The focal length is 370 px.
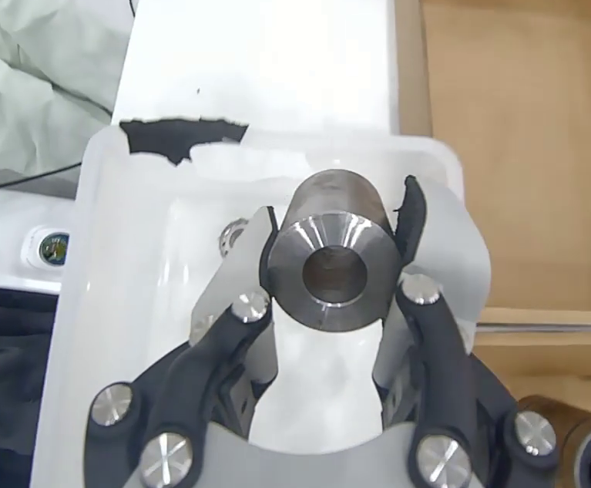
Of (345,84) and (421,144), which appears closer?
(421,144)

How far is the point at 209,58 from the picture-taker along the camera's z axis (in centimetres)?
30.4

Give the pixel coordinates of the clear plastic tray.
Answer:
(95,248)

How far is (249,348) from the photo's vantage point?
0.285 ft

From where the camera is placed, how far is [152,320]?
0.884ft

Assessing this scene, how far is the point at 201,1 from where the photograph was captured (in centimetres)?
31.3

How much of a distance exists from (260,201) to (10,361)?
535mm

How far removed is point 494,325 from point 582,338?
2.02 inches

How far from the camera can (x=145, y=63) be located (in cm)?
30.5

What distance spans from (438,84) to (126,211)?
25.4 cm

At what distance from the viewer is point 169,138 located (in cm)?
19.4

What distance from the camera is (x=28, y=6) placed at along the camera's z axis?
0.45m

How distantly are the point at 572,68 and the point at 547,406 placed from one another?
0.902 ft

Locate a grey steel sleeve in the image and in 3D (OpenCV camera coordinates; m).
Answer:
(334, 264), at (0.010, 0.006, 0.103)

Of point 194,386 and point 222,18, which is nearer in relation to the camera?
point 194,386

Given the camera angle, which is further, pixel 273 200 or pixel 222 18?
pixel 222 18

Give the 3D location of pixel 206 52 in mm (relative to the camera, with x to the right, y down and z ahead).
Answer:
(-78, -163, 305)

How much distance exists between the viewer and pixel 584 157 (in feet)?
0.89

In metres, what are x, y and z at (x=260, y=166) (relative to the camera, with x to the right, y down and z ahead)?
(-0.022, -0.046, 0.219)
